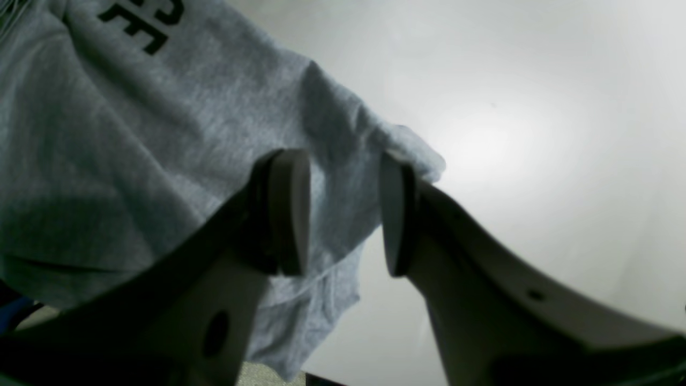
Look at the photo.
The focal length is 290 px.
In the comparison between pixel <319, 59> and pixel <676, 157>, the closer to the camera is pixel <319, 59>.
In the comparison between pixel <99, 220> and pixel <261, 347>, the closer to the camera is pixel <99, 220>.
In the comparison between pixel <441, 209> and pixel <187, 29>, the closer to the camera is pixel <441, 209>.
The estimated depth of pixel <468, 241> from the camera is 6.9 centimeters.
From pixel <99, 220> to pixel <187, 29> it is 12.3 centimeters.
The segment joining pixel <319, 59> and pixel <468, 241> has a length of 18.4 centimeters.
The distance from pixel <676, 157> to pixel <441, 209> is 46.8 centimeters.
